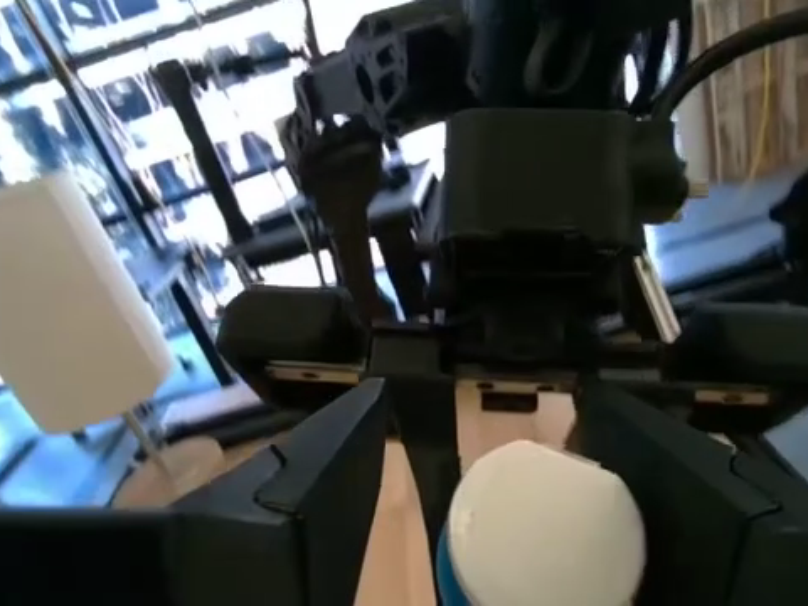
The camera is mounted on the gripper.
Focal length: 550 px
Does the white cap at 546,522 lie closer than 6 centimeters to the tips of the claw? yes
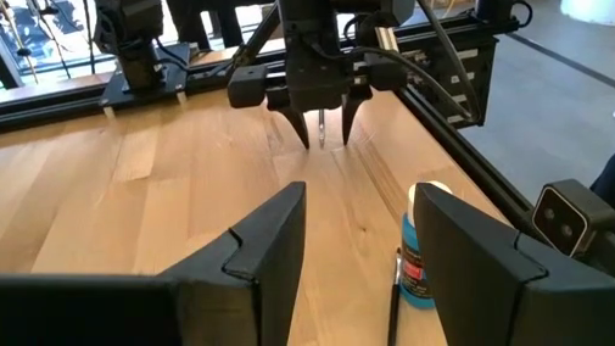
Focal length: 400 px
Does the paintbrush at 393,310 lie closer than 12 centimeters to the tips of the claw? no
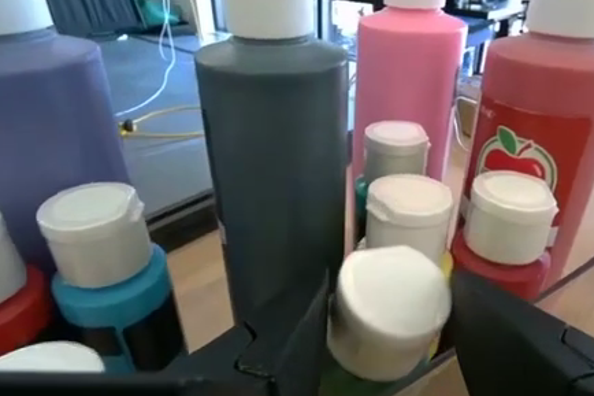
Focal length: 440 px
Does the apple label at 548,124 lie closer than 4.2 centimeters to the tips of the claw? no
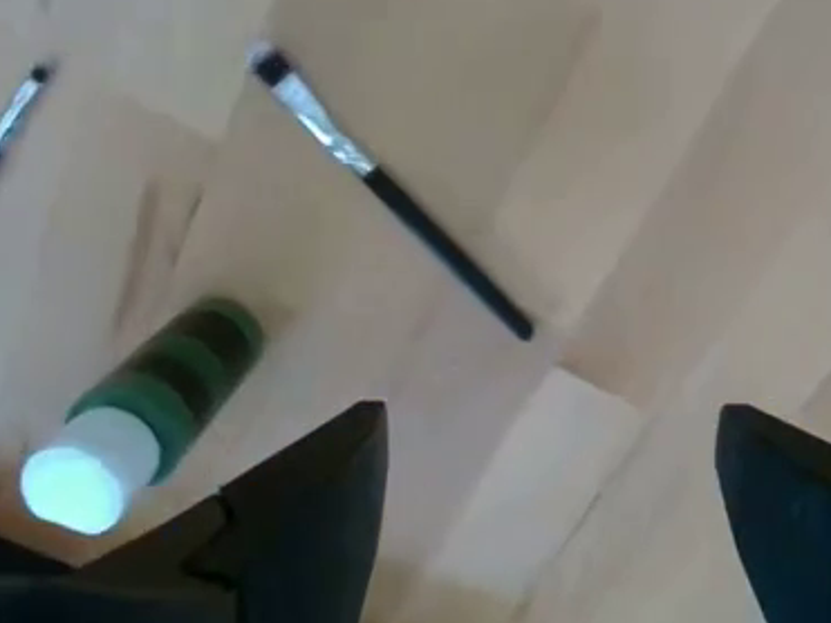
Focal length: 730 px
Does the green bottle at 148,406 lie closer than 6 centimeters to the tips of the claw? no
